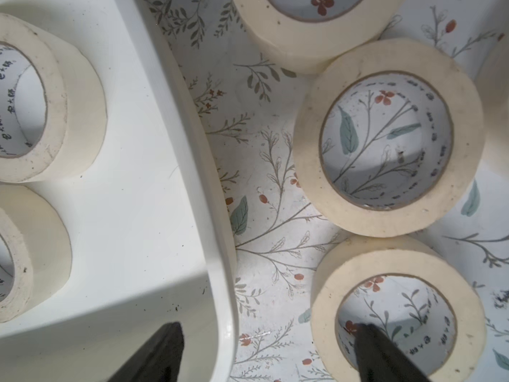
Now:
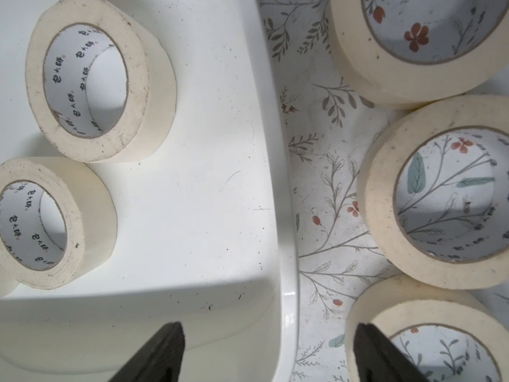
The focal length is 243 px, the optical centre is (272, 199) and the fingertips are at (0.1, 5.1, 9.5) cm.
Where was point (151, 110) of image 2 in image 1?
[75, 116]
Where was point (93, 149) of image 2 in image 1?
[22, 167]
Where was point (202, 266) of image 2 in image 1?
[161, 267]
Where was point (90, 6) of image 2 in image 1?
out of view
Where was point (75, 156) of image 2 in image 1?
[6, 178]
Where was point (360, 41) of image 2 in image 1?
[260, 10]
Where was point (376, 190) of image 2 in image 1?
[303, 153]
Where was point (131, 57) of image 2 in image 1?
[43, 67]
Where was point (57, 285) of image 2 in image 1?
[13, 316]
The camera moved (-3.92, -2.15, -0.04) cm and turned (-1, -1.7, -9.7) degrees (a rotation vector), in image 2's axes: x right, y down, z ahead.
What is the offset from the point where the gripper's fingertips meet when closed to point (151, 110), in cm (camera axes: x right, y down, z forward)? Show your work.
In image 1: (75, 116)
Lens distortion: small
With the camera's turn undone = (75, 116) rotated by (1, 1.7, 9.7) degrees = (102, 82)
Parallax in x = 102 - 151 = -49 px
Pixels from centre = 102 - 272 = -170 px
Depth = (focal length * move right - pixels from centre * move ahead) / parallax = (243 * (-3.92) - (-170) * (-0.04)) / (-49) = (-952.56 - 6.8) / (-49) = -959.36 / (-49) = 19.6 cm
Right of the camera ≈ -9.7 cm
Down from the camera ≈ -6.7 cm
From the fingertips = (right, down, depth) - fingertips = (-9.7, -6.7, 19.6) - (0.1, 5.1, 9.5) = (-9.8, -11.8, 10.1) cm
If I closed now, would that point be between the fingertips? no
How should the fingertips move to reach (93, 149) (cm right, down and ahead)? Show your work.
In image 1: (22, 167)
Lens distortion: small
With the camera's turn undone = (22, 167) rotated by (1, 1.7, 9.7) degrees = (44, 124)
Parallax in x = 44 - 93 = -49 px
Pixels from centre = 44 - 272 = -228 px
Depth = (focal length * move right - pixels from centre * move ahead) / parallax = (243 * (-3.92) - (-228) * (-0.04)) / (-49) = (-952.56 - 9.12) / (-49) = -961.68 / (-49) = 19.6 cm
Right of the camera ≈ -14.5 cm
Down from the camera ≈ -3.7 cm
From the fingertips = (right, down, depth) - fingertips = (-14.5, -3.7, 19.6) - (0.1, 5.1, 9.5) = (-14.6, -8.8, 10.1) cm
If I closed now, would that point be between the fingertips? no
